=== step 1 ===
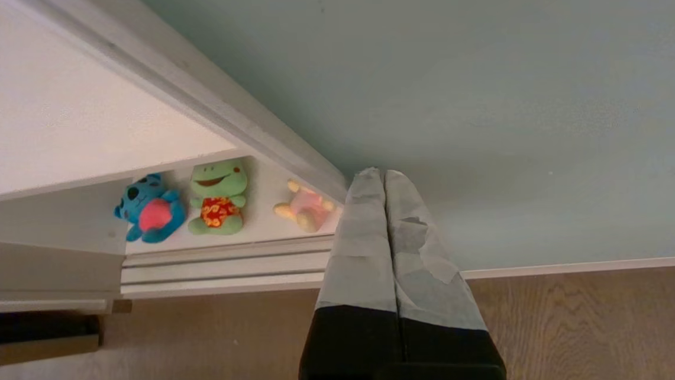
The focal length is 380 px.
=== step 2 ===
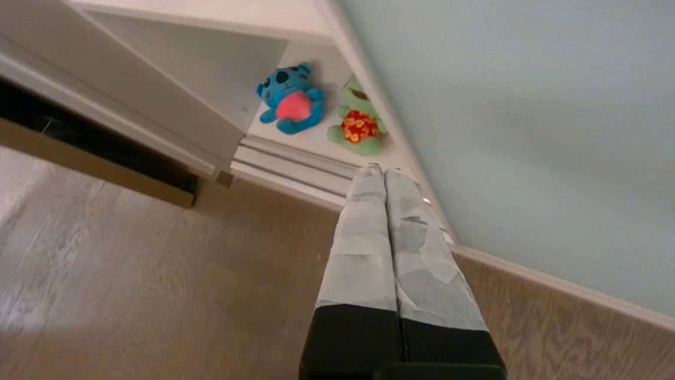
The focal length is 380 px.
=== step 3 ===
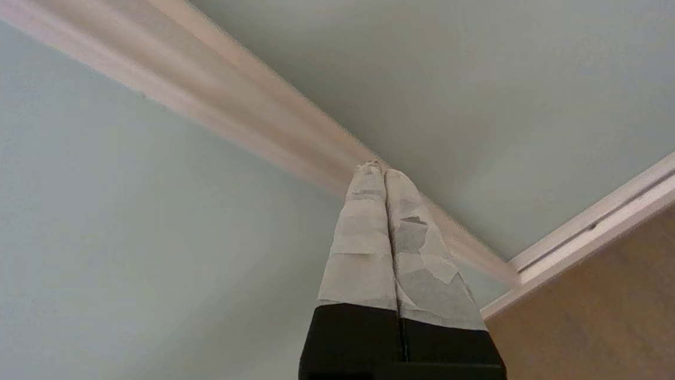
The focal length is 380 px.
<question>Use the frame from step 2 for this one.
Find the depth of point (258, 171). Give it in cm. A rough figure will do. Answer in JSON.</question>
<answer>{"value_cm": 96}</answer>
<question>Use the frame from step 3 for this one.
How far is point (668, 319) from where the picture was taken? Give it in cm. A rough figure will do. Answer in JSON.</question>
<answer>{"value_cm": 62}</answer>
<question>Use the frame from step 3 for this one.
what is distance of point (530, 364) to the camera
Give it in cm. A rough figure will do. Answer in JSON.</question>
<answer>{"value_cm": 69}</answer>
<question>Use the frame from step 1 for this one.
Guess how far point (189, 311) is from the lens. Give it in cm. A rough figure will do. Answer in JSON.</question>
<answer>{"value_cm": 97}</answer>
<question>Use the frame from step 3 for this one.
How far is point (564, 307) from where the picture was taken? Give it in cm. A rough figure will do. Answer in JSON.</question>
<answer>{"value_cm": 70}</answer>
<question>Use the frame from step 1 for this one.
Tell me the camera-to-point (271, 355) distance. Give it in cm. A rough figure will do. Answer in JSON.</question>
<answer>{"value_cm": 87}</answer>
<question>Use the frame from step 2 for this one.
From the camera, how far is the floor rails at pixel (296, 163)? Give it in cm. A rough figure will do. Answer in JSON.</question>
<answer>{"value_cm": 92}</answer>
